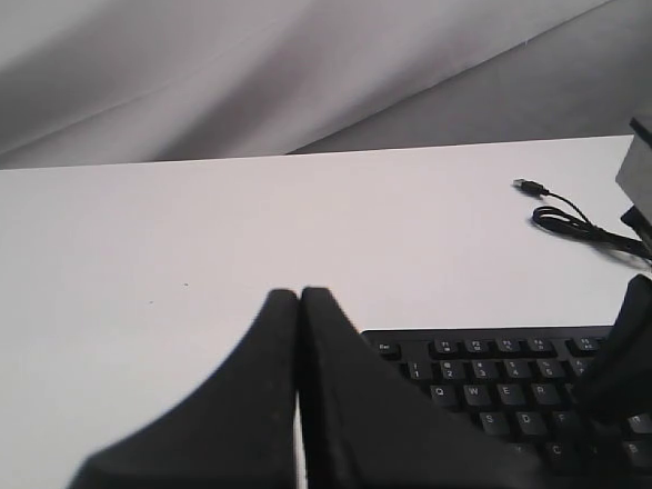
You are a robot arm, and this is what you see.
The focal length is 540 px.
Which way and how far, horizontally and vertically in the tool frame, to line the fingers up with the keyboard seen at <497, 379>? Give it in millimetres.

Shift 119 mm right and 140 mm down.

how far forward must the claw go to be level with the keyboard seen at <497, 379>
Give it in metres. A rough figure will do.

About 0.17 m.

